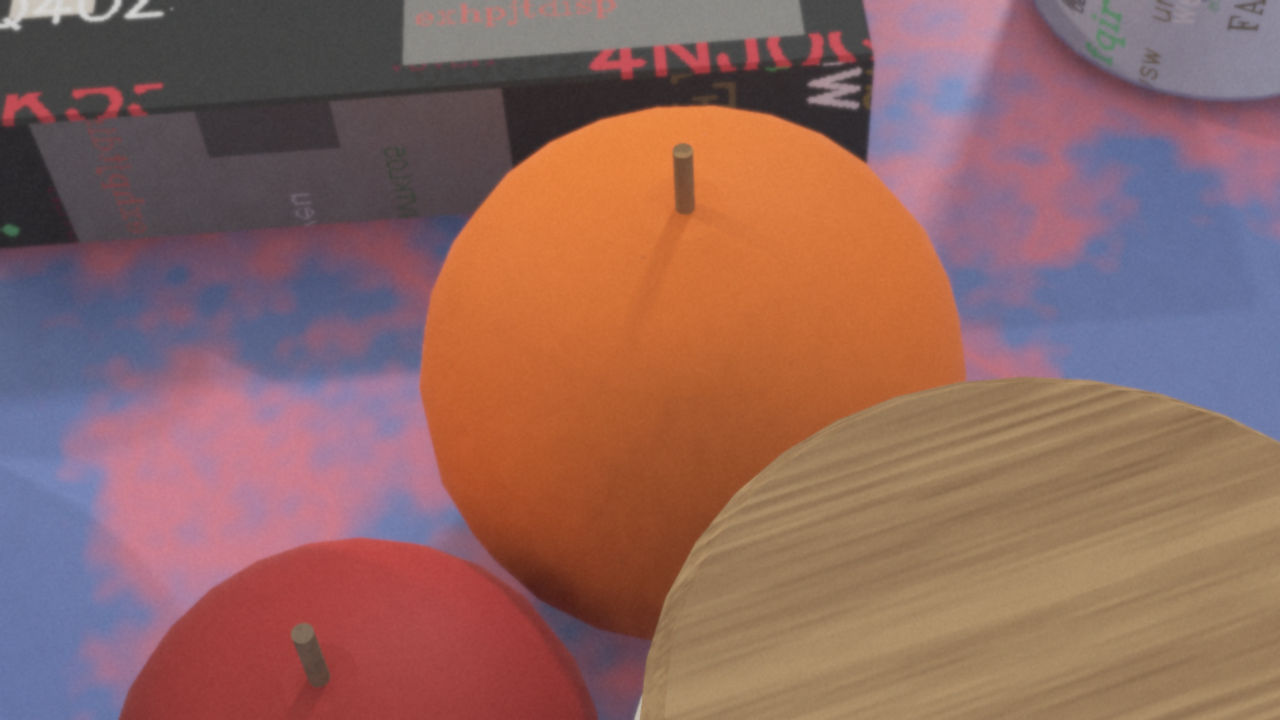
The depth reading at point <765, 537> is 5.9 inches.
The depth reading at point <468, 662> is 8.5 inches.
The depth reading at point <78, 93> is 12.1 inches.
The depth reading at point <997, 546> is 5.8 inches.
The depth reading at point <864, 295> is 9.1 inches.
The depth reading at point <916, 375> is 9.3 inches.
